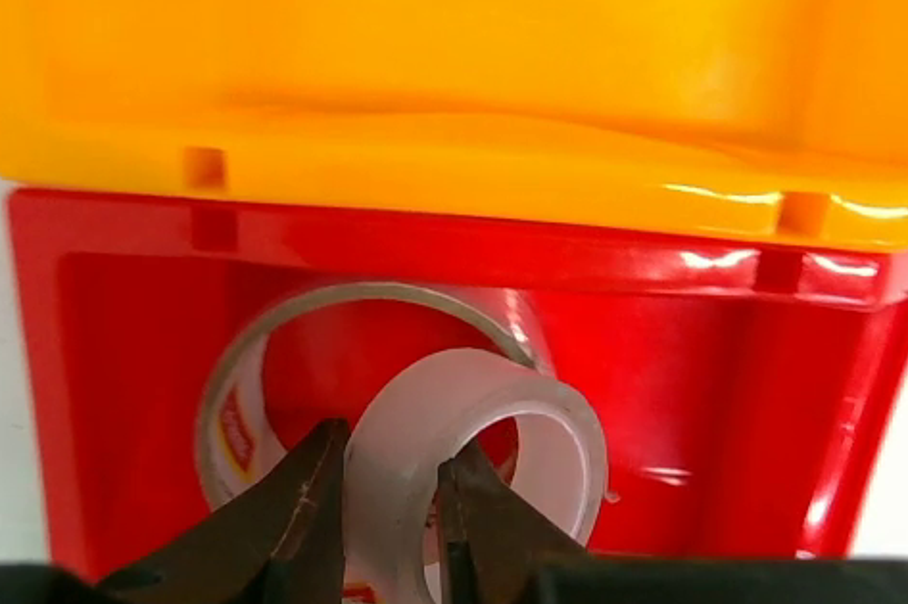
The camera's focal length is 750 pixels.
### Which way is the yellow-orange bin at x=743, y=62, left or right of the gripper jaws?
Right

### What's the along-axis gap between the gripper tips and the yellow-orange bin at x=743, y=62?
About 8.0 cm

